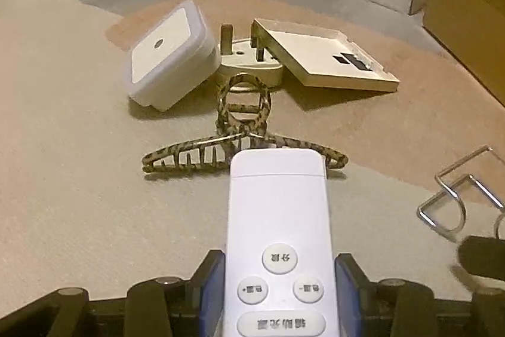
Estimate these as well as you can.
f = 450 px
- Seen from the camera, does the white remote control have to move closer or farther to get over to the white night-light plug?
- Farther
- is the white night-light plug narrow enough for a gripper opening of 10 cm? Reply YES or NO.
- YES
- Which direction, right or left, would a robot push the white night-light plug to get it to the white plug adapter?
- Right
